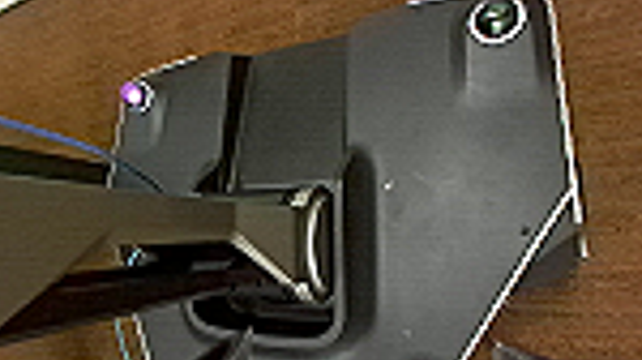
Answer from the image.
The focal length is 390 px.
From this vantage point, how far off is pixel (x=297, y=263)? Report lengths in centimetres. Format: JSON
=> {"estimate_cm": 36.4}
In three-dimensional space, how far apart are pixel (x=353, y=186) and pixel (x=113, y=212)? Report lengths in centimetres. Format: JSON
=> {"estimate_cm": 28.4}
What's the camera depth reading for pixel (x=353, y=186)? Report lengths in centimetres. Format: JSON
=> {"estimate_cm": 44.9}
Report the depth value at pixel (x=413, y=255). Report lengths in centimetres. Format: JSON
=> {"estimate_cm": 41.1}
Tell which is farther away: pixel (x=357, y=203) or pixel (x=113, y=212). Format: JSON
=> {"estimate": "pixel (x=357, y=203)"}
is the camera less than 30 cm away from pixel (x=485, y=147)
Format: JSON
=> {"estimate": false}
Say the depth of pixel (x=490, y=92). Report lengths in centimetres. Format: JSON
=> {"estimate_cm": 42.3}
